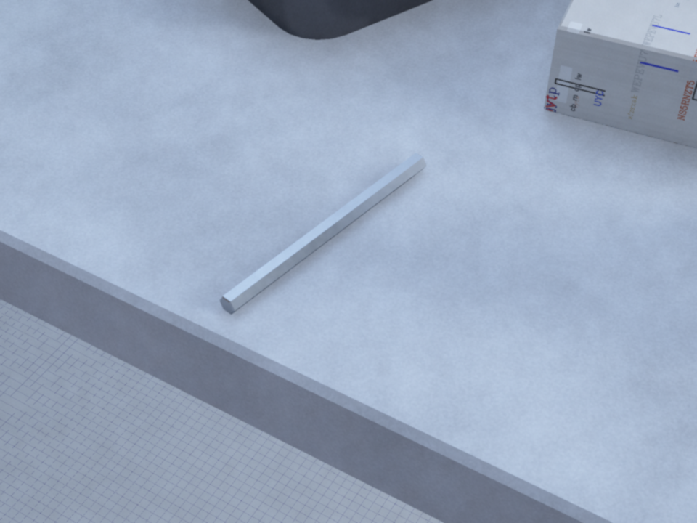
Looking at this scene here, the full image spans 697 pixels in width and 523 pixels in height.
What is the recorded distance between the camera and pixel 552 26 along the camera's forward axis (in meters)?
0.381

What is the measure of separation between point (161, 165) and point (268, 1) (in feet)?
0.253

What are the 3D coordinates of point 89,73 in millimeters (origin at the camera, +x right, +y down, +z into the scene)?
(-78, -57, 359)

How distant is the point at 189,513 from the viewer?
125.1 centimetres

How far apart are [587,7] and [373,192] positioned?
0.272 feet

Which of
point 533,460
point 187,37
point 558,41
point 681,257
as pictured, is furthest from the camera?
point 187,37

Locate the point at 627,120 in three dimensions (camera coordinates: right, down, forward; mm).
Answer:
(80, -41, 341)

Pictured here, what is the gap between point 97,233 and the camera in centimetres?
31.1

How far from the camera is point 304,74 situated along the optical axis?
1.184ft

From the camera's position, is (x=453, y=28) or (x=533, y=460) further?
(x=453, y=28)

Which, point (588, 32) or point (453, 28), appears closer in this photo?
point (588, 32)

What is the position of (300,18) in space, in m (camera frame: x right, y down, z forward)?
(-0.015, -0.076, 0.369)

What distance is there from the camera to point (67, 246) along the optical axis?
30.8cm

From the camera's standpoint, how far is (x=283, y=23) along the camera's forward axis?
37.5cm

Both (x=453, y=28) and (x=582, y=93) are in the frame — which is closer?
(x=582, y=93)

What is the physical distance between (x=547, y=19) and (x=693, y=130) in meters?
0.072

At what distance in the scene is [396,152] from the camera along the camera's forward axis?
33.6 centimetres

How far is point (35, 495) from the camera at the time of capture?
4.144 feet

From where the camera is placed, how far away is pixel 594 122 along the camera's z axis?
34.6 centimetres

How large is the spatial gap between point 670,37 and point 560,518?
14.2cm

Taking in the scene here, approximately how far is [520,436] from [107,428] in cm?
111.2

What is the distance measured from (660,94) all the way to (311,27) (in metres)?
0.109

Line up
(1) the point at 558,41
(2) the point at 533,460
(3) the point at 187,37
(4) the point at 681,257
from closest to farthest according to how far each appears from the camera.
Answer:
(2) the point at 533,460
(4) the point at 681,257
(1) the point at 558,41
(3) the point at 187,37
